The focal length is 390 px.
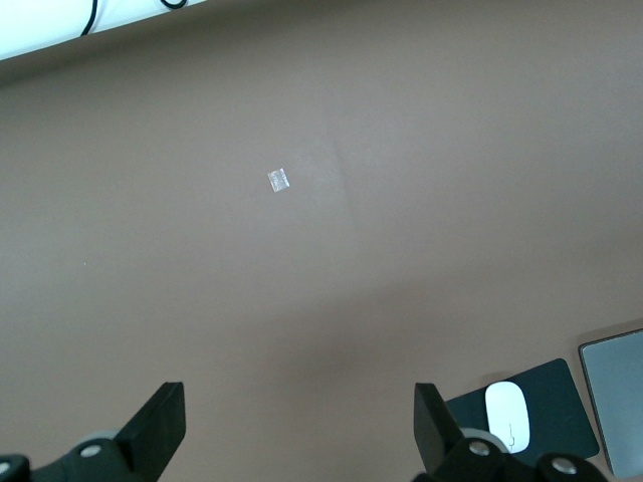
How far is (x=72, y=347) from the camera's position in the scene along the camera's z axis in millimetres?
607

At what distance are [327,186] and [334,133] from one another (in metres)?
0.08

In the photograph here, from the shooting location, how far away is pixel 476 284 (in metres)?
0.58

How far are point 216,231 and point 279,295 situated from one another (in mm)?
136

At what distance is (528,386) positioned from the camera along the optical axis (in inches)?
23.06

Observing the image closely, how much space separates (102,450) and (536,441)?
66.4cm

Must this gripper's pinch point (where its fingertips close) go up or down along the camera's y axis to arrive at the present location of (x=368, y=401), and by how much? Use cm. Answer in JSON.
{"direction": "down", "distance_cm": 17.7}

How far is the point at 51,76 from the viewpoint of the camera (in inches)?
22.88

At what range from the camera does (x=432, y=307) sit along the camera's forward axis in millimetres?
585

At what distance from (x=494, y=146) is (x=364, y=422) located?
460mm

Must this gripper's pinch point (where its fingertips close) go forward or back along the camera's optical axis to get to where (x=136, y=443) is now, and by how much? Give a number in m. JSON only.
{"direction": "back", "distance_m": 0.050}

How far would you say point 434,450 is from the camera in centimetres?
12.2

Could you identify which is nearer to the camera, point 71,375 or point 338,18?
point 338,18

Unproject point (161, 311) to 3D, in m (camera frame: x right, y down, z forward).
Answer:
(-0.252, 0.102, 0.599)

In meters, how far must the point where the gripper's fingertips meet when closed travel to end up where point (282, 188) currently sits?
0.45

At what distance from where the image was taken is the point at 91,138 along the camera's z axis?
0.58 m

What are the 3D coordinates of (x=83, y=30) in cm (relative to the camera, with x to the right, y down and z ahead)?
(-35.9, -32.0, 57.5)

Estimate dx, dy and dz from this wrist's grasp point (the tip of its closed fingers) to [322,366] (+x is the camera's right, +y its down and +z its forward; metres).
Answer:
(0.006, 0.122, 0.432)

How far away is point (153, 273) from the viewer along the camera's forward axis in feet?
1.95

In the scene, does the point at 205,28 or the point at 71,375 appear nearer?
the point at 205,28

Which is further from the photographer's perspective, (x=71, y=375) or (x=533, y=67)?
(x=71, y=375)

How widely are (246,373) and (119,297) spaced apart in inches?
9.04

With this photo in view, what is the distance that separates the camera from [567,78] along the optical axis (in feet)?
1.83

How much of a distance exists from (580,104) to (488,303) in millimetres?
318

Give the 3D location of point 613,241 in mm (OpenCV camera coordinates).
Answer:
(427, -6, 570)
